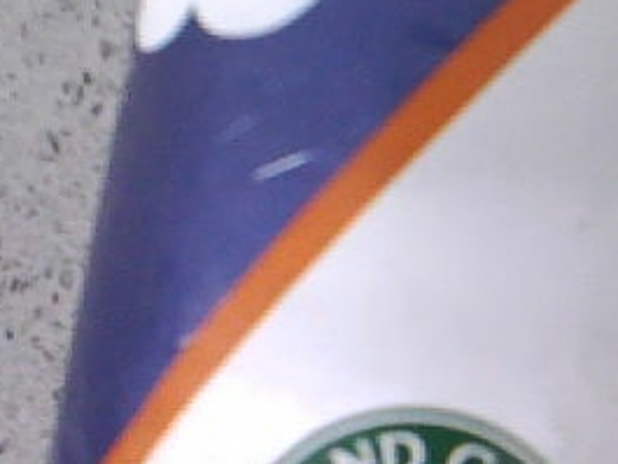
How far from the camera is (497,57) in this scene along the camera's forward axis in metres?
0.09

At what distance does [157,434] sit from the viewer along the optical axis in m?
0.10

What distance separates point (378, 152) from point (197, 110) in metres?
0.02

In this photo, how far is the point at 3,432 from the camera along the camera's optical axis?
0.567 feet

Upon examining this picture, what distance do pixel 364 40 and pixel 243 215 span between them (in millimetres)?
18

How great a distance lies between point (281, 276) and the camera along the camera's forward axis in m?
0.09

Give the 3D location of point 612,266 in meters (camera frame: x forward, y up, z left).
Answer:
(0.092, -0.003, -0.025)

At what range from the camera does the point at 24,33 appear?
18.4 cm

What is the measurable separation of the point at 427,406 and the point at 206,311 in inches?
0.78

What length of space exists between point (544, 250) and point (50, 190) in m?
0.10

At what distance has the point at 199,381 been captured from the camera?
94mm

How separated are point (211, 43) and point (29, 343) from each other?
0.286 feet

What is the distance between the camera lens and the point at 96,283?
0.11m

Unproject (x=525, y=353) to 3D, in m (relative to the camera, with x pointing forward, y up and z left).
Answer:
(0.090, -0.010, -0.017)

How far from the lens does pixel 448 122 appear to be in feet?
0.30

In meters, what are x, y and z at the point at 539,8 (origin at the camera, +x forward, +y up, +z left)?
(0.094, 0.018, -0.019)

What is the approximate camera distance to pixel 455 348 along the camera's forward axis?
9.0 cm

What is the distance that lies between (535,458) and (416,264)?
1.8 centimetres
